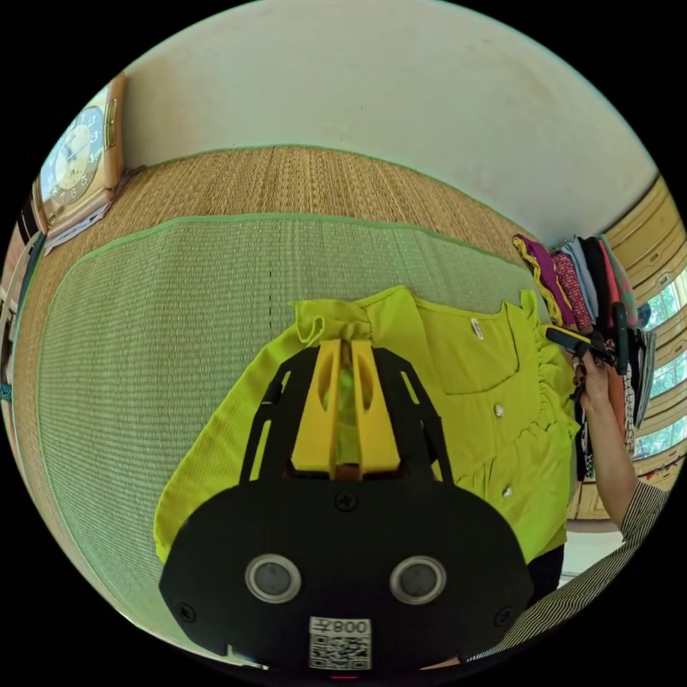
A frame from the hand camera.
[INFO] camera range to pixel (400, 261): 0.299 m
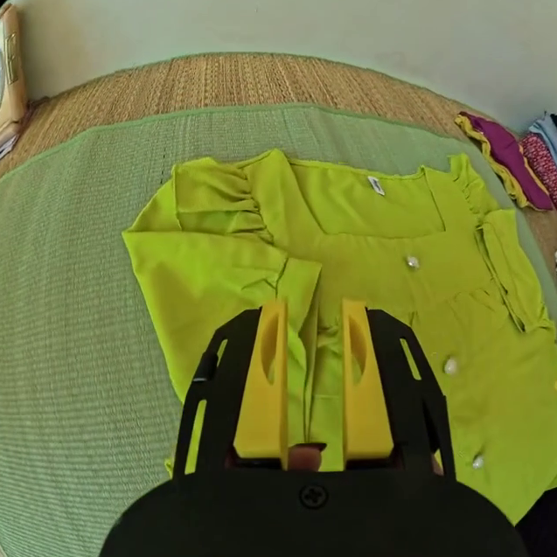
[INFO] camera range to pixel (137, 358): 0.239 m
